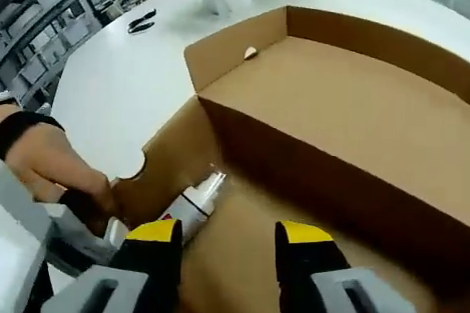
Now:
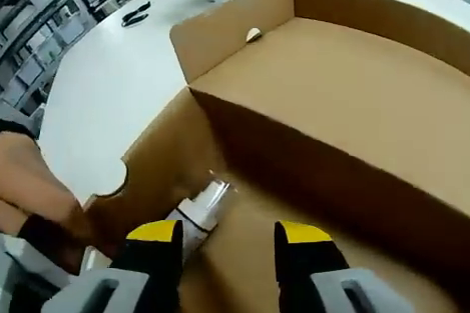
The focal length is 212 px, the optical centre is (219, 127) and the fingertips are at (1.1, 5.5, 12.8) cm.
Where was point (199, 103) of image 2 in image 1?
[205, 109]
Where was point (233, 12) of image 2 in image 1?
[235, 33]
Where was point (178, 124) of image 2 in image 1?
[187, 125]
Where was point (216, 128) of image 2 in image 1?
[219, 132]
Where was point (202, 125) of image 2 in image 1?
[206, 128]
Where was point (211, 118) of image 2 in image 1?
[214, 123]
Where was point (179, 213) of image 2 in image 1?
[184, 198]
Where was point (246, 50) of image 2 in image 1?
[245, 66]
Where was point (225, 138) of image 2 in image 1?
[227, 141]
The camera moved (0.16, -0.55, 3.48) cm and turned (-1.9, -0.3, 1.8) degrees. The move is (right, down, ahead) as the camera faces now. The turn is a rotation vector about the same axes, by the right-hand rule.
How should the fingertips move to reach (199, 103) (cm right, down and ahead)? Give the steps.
Same point in image 1: (205, 109)
Lens distortion: small
With the camera's turn undone = (205, 109) rotated by (1.9, 0.3, -1.8) degrees = (205, 102)
Parallax in x = 205 - 199 = 6 px, too small to triangulate
Depth ≈ 13.7 cm
Right of the camera = (x - centre x) * depth / focal length = (199 - 219) * 13.7 / 212 = -1.3 cm
Down from the camera = (y - centre y) * depth / focal length = (103 - 127) * 13.7 / 212 = -1.6 cm
From the fingertips = (right, down, depth) - fingertips = (-1.3, -1.6, 13.7) - (1.1, 5.5, 12.8) = (-2.4, -7.1, 0.9) cm
Between the fingers? no
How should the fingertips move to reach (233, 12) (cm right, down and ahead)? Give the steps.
Same point in image 1: (235, 33)
Lens distortion: too large to triangulate
Depth ≈ 14.4 cm
Right of the camera ≈ 1.1 cm
Down from the camera ≈ -8.8 cm
From the fingertips = (right, down, depth) - fingertips = (1.1, -8.8, 14.4) - (1.1, 5.5, 12.8) = (0.0, -14.3, 1.6) cm
Between the fingers? no
